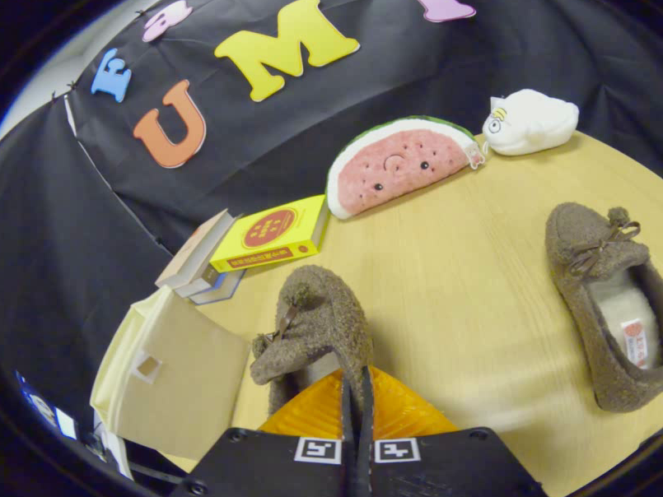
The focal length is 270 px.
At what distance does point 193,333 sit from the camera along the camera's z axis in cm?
32.0

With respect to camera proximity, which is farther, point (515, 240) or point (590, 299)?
point (515, 240)

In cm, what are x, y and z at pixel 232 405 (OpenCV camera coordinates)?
(-15.9, 26.5, 30.8)

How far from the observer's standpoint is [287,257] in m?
0.53

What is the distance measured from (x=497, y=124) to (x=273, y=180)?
2.206 feet

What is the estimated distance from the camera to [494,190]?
35.4 cm

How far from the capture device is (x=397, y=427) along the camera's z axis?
0.251 feet

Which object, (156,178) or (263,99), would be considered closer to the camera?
(263,99)

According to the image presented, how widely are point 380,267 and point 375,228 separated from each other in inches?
4.38

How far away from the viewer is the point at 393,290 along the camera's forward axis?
12.86 inches

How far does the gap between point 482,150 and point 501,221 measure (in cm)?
26.5

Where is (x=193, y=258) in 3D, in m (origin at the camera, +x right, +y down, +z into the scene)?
(-0.351, 0.029, 0.607)

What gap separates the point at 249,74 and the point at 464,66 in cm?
60.9

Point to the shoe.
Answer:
(315,324)

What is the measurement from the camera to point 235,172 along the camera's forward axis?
2.685 feet

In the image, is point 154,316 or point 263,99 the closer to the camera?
point 154,316

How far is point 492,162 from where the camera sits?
414 mm

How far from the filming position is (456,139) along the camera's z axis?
1.259 ft
